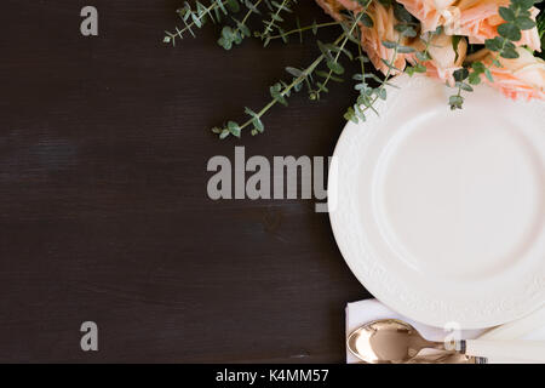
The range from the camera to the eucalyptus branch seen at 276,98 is 33.8 in.
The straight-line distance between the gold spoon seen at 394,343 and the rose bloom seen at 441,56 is 12.3 in.
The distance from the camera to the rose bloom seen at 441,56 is 31.6 in.
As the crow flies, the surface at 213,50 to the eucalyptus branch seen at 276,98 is 4.1 in.
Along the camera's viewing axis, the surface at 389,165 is 35.5 in out.
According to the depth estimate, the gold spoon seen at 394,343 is 35.6 in from the camera.
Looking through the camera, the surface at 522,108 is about 34.5 in away.
